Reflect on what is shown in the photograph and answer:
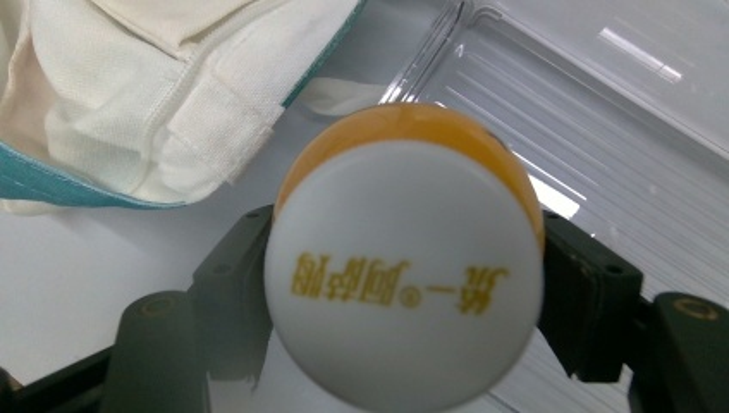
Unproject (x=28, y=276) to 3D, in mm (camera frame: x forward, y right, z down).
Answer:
(237, -215, 45)

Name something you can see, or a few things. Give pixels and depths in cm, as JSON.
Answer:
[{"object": "white printed cap", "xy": [404, 265], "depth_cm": 6.8}]

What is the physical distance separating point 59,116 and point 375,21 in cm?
15.7

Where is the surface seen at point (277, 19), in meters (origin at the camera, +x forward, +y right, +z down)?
(0.134, -0.031, -0.067)

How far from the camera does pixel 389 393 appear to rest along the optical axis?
6.9 cm

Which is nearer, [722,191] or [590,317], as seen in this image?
[590,317]

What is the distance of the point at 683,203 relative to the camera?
198 millimetres

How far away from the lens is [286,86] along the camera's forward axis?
128mm

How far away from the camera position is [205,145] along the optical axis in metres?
0.125

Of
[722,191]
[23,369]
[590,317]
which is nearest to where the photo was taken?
[590,317]

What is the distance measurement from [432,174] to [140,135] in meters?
0.111

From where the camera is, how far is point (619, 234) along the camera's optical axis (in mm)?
201

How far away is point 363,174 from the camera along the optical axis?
2.66 inches

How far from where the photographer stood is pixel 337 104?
0.212 m

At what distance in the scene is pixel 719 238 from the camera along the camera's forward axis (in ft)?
0.647

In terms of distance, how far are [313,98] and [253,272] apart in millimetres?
155

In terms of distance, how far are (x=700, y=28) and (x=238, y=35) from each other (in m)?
0.233

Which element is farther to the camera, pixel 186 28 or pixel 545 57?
pixel 545 57
